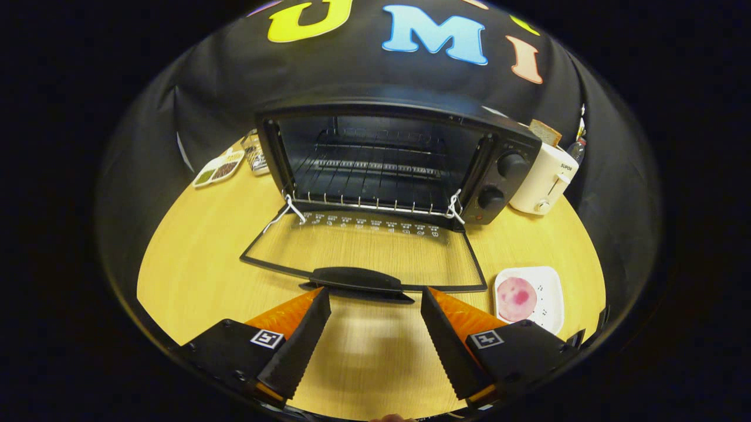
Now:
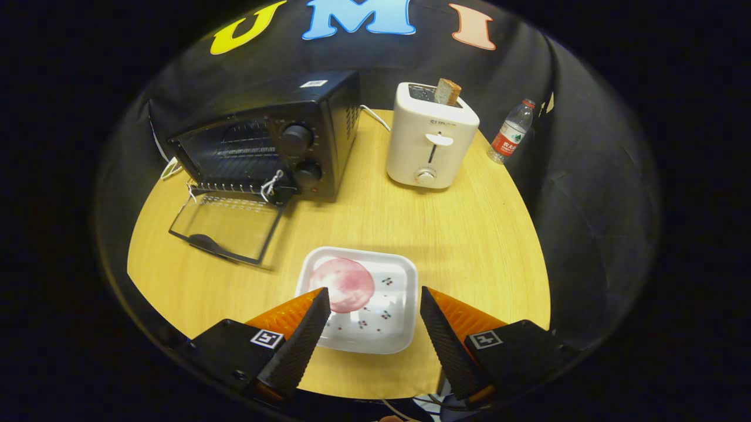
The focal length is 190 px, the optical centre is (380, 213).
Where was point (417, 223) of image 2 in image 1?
[539, 244]
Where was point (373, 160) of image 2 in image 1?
hidden
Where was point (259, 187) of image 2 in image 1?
[428, 211]
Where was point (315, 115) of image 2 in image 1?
[534, 150]
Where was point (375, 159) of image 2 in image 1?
hidden
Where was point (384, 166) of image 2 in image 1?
hidden
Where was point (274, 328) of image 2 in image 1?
on the gripper
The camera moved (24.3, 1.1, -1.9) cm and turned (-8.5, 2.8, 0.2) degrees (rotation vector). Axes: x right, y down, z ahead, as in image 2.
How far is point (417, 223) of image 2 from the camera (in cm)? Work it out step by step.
In image 1: (539, 244)
Lens distortion: too large to triangulate
Depth ≈ 31.4 cm
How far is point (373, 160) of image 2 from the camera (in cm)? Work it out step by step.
In image 1: hidden, so can't triangulate
Depth ≈ 39.9 cm
